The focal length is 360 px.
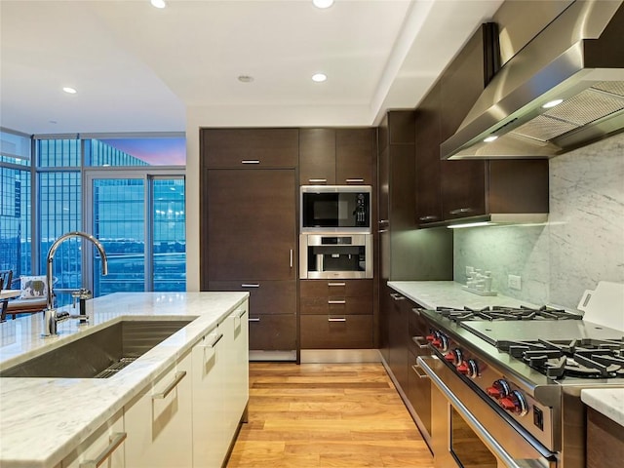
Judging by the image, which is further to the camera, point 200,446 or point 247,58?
point 247,58

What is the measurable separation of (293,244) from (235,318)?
5.56 ft

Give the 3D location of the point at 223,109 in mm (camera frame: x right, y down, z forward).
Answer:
(-936, -1319, 3863)

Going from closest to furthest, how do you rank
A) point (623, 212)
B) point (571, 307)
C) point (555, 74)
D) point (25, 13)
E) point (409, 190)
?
1. point (555, 74)
2. point (623, 212)
3. point (571, 307)
4. point (25, 13)
5. point (409, 190)

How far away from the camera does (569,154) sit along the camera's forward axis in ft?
5.96

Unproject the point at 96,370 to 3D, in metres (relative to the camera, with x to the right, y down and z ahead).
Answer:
(-0.95, 0.60, 1.61)

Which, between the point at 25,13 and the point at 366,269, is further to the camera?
the point at 366,269

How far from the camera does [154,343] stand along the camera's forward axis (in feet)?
6.04

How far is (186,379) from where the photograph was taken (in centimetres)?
141

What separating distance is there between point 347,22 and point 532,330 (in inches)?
82.1

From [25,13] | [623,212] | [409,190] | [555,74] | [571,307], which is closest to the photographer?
[555,74]

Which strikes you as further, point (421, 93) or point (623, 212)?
point (421, 93)

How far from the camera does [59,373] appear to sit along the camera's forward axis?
4.51 feet

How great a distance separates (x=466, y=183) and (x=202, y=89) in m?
2.58

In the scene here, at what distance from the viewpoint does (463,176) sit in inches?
87.2

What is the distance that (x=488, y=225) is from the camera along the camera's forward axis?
2438mm

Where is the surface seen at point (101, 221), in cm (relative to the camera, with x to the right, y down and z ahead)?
(-314, -18, 545)

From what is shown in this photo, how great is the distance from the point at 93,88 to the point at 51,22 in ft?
3.96

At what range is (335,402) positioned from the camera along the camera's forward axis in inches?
116

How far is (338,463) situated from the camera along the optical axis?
213 cm

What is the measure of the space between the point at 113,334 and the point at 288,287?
7.29ft

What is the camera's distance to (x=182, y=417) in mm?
1356

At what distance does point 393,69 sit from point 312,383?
273cm
